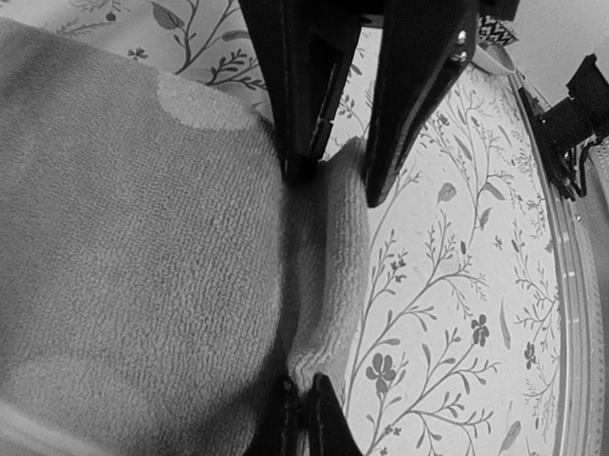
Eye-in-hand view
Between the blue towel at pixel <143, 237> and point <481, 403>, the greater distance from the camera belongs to point <481, 403>.
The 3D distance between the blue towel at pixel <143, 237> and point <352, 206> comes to 6 cm.
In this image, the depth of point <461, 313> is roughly 15 cm.
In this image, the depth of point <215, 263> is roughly 9 cm.
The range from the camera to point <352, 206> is 10 cm.
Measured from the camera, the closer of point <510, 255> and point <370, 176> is point <370, 176>.
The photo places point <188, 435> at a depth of 7 cm.
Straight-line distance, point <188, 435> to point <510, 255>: 22 cm.
